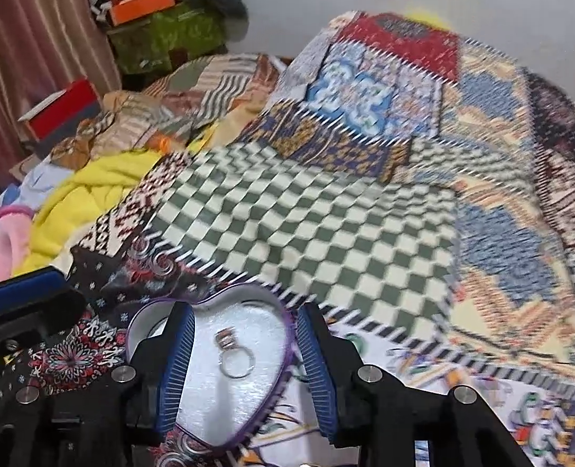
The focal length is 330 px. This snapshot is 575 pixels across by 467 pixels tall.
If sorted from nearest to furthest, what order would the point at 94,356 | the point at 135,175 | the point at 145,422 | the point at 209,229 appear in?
1. the point at 145,422
2. the point at 94,356
3. the point at 209,229
4. the point at 135,175

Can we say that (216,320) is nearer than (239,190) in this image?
Yes

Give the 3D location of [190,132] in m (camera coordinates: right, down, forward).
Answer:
(-0.227, -0.244, 0.732)

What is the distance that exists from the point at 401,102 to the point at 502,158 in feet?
0.601

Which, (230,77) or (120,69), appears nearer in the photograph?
(230,77)

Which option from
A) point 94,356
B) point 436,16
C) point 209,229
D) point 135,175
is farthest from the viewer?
point 436,16

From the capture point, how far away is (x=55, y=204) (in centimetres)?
38.9

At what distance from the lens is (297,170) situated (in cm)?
30.0

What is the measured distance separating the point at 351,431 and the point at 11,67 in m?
1.822

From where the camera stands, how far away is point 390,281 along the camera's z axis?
20.6 cm

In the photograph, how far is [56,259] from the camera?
0.298 meters

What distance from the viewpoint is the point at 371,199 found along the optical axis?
27.5 cm

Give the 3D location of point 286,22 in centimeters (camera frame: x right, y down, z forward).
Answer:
(2.7, -100.8, 133.4)

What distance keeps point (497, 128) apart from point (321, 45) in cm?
35.2

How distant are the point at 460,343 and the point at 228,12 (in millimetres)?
1686

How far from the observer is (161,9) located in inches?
43.11

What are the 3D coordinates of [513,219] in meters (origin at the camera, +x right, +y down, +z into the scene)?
(0.236, -0.014, 0.279)

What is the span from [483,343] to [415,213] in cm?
12.1

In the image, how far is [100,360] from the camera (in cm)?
19.3

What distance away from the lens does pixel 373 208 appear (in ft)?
0.845

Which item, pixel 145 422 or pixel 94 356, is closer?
pixel 145 422

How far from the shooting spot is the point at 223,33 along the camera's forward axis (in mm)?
1468

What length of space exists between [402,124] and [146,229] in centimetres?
39.3
